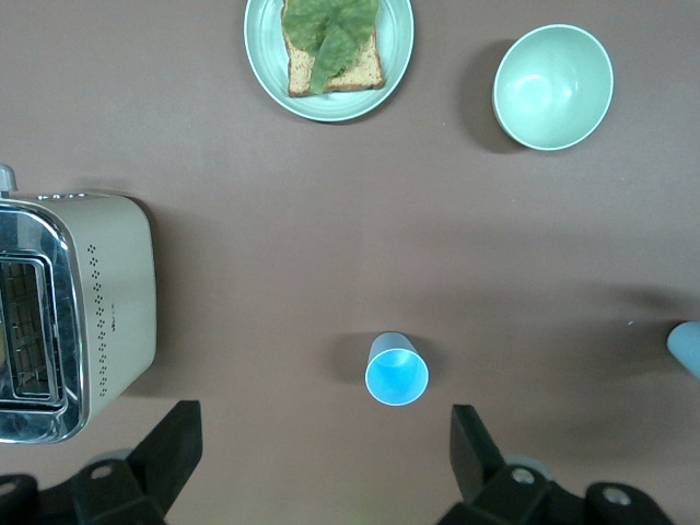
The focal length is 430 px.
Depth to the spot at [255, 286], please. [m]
About 0.581 m.
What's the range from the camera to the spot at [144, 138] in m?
Depth: 0.541 m.
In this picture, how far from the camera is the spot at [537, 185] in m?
I'd estimate 0.552 m.
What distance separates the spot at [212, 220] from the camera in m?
The spot at [212, 220] sits about 0.563 m away.
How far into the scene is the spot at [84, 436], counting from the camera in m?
About 0.631 m from the camera.
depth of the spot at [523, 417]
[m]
0.622 m from the camera.
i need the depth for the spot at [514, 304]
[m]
Approximately 0.587 m.
